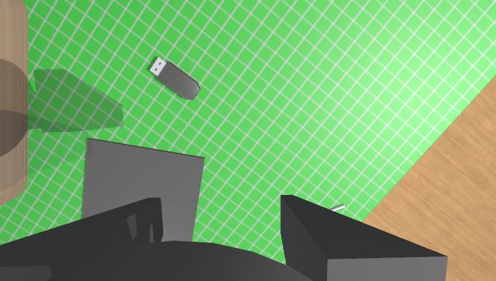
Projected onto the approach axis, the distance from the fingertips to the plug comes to 15.2 centimeters.
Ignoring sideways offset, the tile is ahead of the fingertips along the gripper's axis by 16.0 centimeters.
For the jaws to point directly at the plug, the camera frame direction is up.
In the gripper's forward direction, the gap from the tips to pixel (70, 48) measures 15.9 centimeters.
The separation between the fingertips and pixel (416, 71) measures 23.8 centimeters.
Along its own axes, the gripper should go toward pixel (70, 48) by 14.1 centimeters to the left and 8.3 centimeters up.
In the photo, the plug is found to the left of the gripper.
